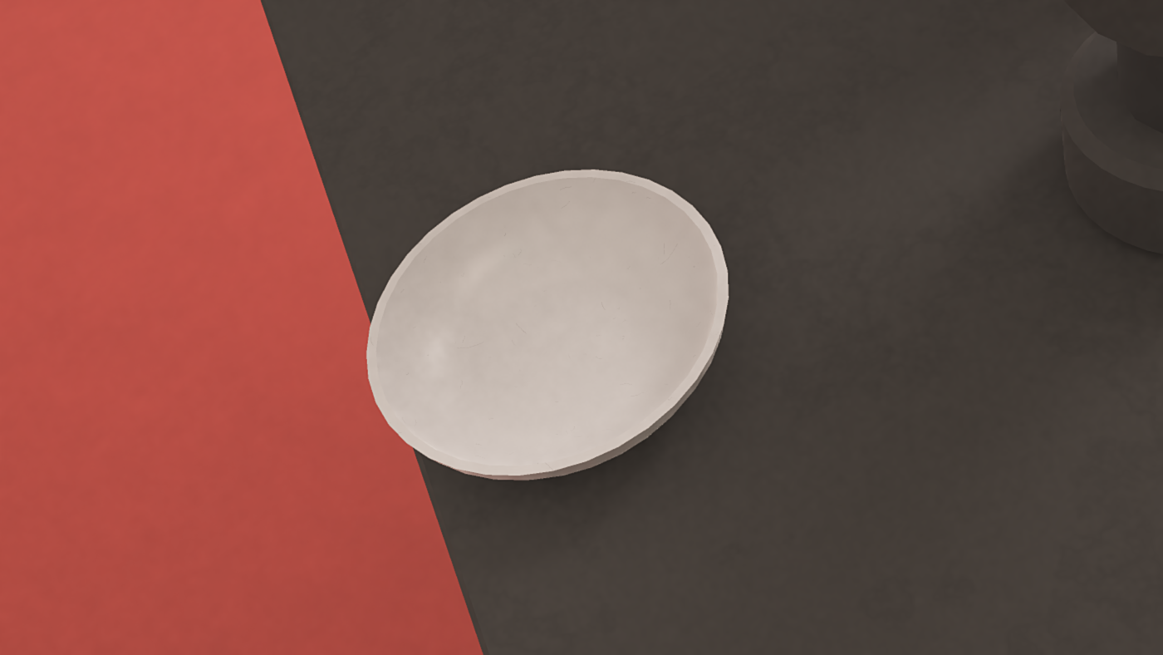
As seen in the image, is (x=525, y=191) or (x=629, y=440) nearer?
(x=629, y=440)

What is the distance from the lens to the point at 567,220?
1.712ft

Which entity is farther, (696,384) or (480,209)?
(480,209)

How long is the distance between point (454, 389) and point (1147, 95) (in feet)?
0.700

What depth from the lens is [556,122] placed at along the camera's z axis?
1.868 ft

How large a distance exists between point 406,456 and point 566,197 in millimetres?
978

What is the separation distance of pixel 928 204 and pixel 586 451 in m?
0.135

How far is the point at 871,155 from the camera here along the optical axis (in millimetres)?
522

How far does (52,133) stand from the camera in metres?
1.889

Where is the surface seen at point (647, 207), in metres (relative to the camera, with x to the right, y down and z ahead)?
(0.020, -0.036, 0.508)

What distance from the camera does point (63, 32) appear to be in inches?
78.69

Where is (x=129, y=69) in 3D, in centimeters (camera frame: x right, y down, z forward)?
(-51.8, -29.6, 192.0)

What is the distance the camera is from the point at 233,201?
173.6cm

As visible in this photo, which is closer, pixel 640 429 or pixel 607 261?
pixel 640 429

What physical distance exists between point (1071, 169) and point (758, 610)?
0.511 feet

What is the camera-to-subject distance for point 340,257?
164.4 cm

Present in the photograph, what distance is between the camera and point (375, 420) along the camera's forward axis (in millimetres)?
1509

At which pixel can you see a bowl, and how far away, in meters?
(548,325), 0.512 meters
